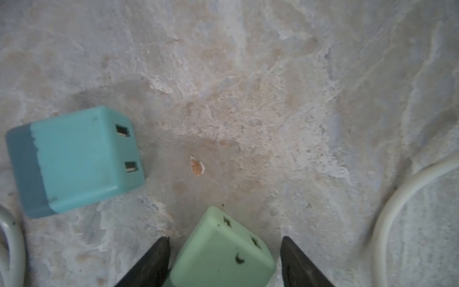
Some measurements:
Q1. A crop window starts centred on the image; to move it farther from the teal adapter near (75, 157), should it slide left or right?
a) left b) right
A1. b

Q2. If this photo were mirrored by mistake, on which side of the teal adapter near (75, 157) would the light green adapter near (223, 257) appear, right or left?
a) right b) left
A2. b

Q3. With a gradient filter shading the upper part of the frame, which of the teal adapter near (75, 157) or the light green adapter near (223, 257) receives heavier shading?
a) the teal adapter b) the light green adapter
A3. a

